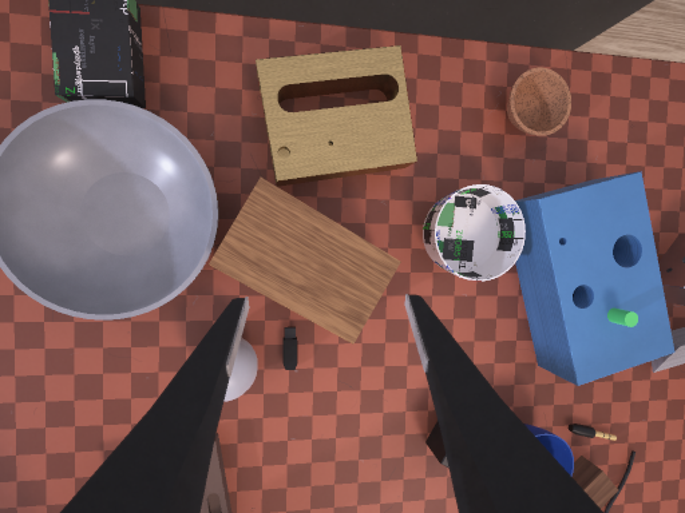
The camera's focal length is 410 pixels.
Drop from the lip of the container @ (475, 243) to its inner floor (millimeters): 39 mm
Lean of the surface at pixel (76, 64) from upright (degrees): 90 deg
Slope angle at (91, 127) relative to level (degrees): 47 deg
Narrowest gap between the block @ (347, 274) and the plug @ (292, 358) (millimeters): 22 mm
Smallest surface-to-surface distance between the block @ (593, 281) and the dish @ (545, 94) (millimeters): 54 mm
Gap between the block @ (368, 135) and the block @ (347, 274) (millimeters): 7 mm
